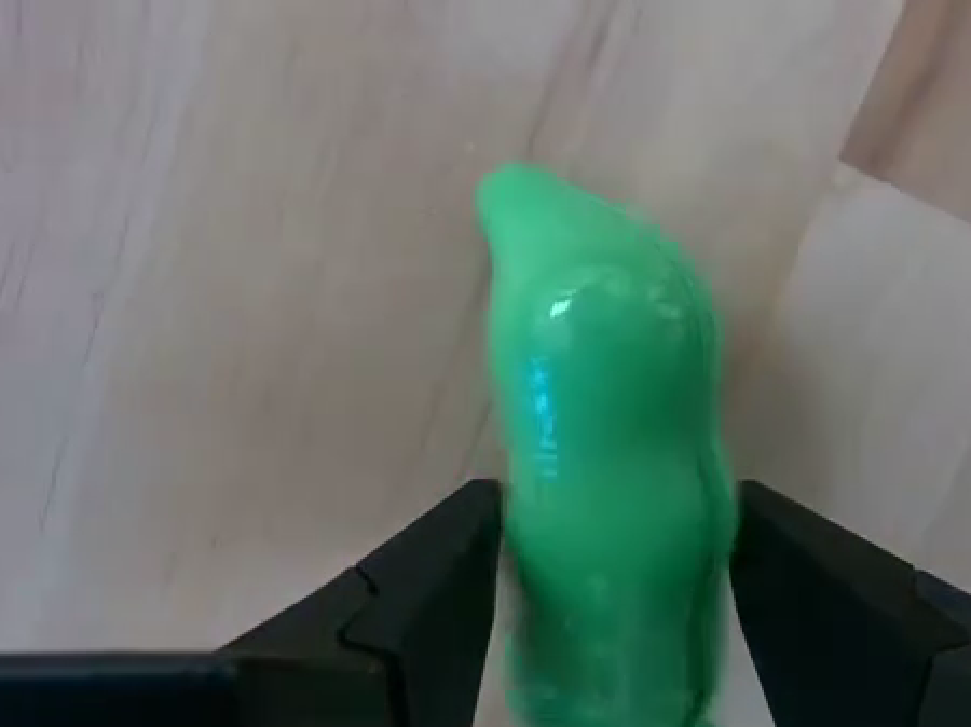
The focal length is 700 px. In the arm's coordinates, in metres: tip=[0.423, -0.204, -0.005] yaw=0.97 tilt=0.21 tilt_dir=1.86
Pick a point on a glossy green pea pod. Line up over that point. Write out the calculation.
Glossy green pea pod: pixel (622, 518)
Where the gripper would land: (626, 515)
Gap right in the picture ≈ -0.006 m
Gap up in the picture ≈ 0.008 m
Picture right, in the arm's axes = (cos(yaw), sin(yaw)) = (cos(0.97), sin(0.97)) = (0.565, 0.825)
Picture up, in the arm's axes = (-sin(yaw), cos(yaw)) = (-0.825, 0.565)
Move = gap right × picture right + gap up × picture up = -0.006 × (0.565, 0.825) + 0.008 × (-0.825, 0.565) = (-0.010, 0.000) m
Target = tip + move = (0.423, -0.204) + (-0.010, 0.000) = (0.413, -0.204) m
Length of the move = √((-0.010)² + 0.000²) = 0.010 m
Lined up to begin with (within 0.02 m)? 0.010 < 0.02, so yes
